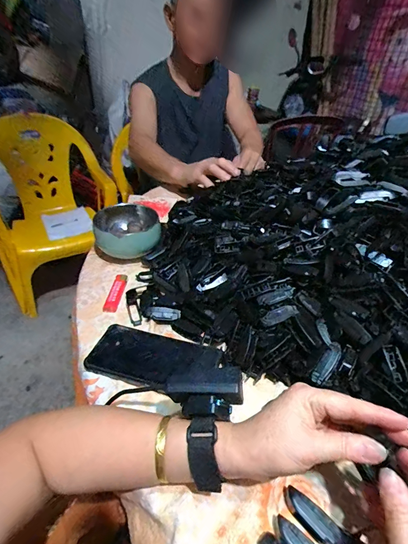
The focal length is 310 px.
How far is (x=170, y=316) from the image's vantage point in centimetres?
45.2

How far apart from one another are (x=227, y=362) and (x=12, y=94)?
2504mm

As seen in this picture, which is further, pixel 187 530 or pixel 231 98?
pixel 231 98

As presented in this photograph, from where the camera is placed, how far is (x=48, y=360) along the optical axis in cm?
127.5

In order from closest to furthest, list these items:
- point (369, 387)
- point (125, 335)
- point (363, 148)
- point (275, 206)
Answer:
point (369, 387)
point (125, 335)
point (275, 206)
point (363, 148)

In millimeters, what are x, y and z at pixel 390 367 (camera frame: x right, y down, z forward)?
(200, 102, 343)

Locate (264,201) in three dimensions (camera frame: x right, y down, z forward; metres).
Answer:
(0.100, -0.117, 0.532)

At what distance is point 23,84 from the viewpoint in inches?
86.74

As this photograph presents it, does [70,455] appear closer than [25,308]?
Yes

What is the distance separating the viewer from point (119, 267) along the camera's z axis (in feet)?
1.857

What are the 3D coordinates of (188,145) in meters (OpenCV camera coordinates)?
(-0.061, -0.478, 1.201)

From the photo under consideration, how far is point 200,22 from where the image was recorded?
2.932 ft

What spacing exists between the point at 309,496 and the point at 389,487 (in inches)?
3.73

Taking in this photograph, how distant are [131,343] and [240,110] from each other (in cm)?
100.2

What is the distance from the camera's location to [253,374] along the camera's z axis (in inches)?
15.47

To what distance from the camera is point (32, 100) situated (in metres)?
2.281

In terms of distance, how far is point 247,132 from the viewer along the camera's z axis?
1137mm

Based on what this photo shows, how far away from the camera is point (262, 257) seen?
1.528ft

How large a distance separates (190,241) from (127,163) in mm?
1436

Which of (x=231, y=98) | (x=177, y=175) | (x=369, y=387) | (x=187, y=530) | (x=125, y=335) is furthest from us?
(x=231, y=98)

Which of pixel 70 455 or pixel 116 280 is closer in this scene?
pixel 70 455

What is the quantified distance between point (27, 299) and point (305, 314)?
1.422m

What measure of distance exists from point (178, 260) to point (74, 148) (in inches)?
55.62
